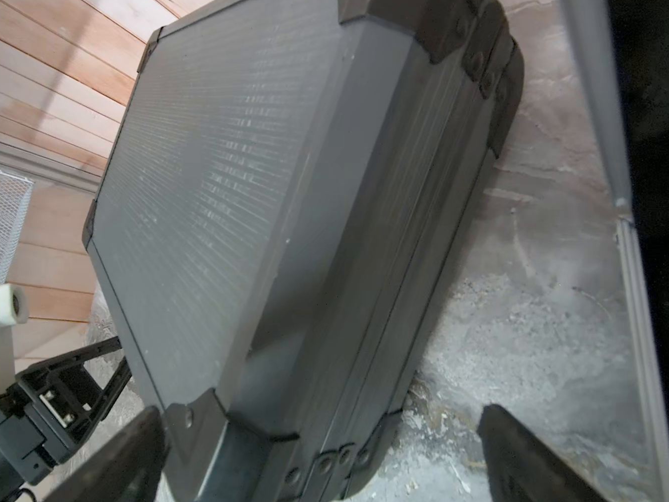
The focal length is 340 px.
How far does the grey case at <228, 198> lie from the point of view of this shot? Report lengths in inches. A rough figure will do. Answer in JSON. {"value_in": 5}
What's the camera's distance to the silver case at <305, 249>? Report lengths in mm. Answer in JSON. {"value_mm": 103}
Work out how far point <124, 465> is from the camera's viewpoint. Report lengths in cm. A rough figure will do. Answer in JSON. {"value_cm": 8}
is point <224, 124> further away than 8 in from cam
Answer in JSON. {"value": false}
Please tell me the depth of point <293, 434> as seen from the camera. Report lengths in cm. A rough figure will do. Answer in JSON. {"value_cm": 11}
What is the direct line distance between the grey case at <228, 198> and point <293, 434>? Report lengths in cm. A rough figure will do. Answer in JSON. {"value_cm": 9}
